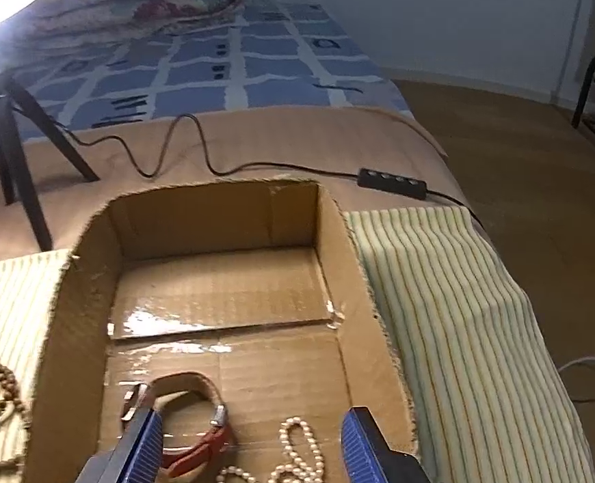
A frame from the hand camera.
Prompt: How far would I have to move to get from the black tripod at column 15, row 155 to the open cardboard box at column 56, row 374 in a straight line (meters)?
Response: 0.237

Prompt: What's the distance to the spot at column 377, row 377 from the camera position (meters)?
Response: 0.207

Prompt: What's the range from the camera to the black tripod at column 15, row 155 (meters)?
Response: 0.321

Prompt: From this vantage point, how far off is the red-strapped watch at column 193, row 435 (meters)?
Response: 0.217

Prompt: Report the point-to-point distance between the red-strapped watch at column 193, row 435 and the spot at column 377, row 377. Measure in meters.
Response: 0.110

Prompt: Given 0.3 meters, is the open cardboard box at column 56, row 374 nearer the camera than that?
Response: Yes.

